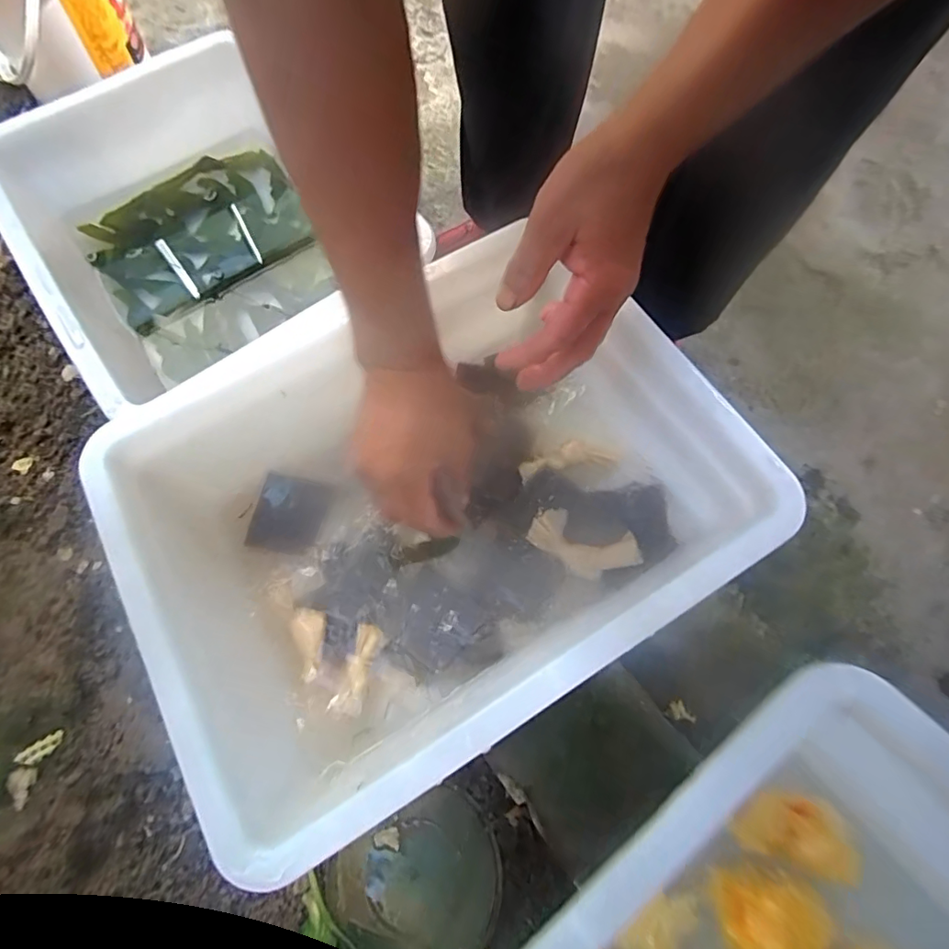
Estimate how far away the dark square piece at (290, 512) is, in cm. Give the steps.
Opposite edges: (302, 476), (278, 552)
Physical size: about 6.3 cm
Size in pixels = sqrt((302 - 278)^2 + (552 - 476)^2) = 80 px
Focal length: about 520 px
Distance = focal length * physical size / size in pixels = 520 * 6.3 / 80 = 41.0 cm
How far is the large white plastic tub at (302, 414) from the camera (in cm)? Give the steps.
Opposite edges: (204, 842), (781, 458)
Physical size: about 46.6 cm
Size in pixels = sqrt((781 - 204)^2 + (842 - 458)^2) = 693 px
Distance = focal length * physical size / size in pixels = 520 * 46.6 / 693 = 35.0 cm
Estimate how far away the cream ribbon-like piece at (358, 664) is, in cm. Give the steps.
Opposite edges: (375, 626), (341, 714)
Physical size: about 6.6 cm
Size in pixels = sqrt((375 - 341)^2 + (714 - 626)^2) = 94 px
Distance = focal length * physical size / size in pixels = 520 * 6.6 / 94 = 36.5 cm
